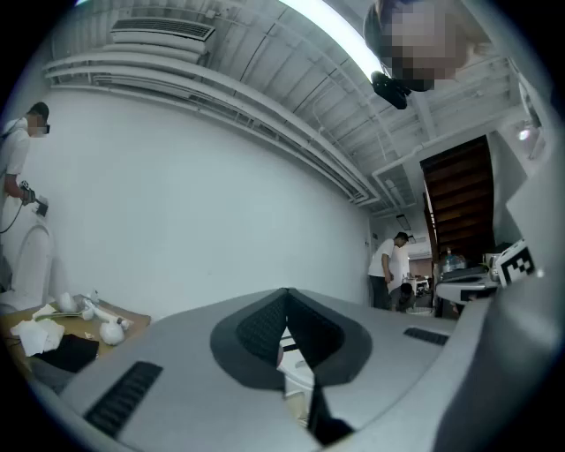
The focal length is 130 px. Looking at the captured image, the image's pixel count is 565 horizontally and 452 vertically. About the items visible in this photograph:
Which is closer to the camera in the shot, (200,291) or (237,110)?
(200,291)

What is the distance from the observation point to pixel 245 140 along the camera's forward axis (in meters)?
1.360

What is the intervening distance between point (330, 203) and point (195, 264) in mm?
1882

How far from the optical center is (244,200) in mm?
1193

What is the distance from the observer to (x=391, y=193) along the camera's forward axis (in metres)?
2.202

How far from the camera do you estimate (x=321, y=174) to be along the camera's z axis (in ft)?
6.770

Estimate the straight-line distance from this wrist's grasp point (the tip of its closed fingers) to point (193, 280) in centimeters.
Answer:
101.6

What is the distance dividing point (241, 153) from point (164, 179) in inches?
31.23

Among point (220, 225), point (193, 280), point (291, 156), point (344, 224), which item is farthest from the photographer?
point (344, 224)

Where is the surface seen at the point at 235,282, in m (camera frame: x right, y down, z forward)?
(-0.384, 0.462, 0.973)

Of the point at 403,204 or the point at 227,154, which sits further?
the point at 403,204

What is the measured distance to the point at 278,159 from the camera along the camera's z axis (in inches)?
62.20

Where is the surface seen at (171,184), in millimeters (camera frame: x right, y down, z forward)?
(-888, -317, 851)

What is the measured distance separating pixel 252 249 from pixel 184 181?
819 mm

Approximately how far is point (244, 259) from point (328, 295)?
45.66 inches

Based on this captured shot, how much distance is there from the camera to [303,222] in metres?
1.546

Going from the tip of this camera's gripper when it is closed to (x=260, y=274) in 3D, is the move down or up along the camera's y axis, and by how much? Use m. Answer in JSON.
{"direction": "down", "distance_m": 0.384}

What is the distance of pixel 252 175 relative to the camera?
1304 mm

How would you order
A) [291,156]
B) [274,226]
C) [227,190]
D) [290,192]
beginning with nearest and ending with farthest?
[227,190]
[274,226]
[290,192]
[291,156]

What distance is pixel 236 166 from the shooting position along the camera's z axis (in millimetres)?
1222

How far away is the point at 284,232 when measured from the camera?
1361 mm

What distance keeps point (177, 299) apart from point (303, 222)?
1392 millimetres

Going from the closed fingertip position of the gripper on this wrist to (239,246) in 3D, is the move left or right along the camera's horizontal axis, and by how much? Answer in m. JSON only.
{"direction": "left", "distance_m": 0.373}

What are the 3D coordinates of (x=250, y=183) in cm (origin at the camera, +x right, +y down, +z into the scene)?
(-33.2, -41.4, 126.9)

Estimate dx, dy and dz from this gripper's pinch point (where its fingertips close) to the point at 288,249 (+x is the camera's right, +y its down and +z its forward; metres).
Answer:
(0.038, 0.197, 1.228)

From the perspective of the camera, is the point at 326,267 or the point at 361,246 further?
the point at 361,246

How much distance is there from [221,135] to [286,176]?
0.880 meters
